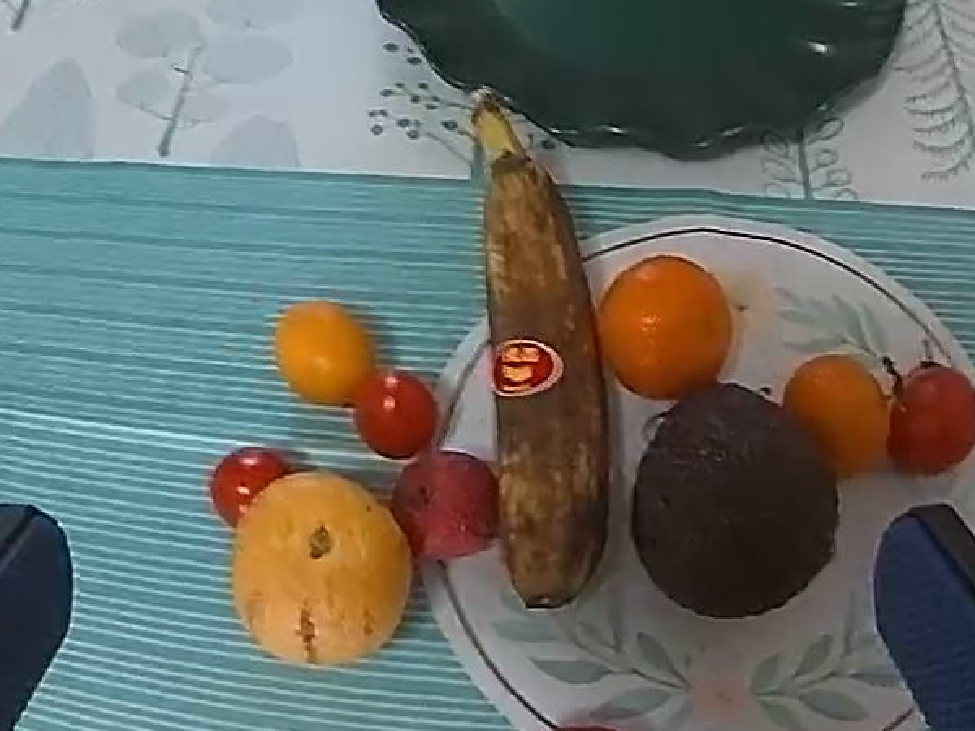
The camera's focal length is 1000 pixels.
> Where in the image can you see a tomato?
(938, 421)
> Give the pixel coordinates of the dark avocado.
(735, 506)
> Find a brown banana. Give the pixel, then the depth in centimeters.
(545, 389), 30 centimeters
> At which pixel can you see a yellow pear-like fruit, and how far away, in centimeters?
(320, 567), 26 centimeters
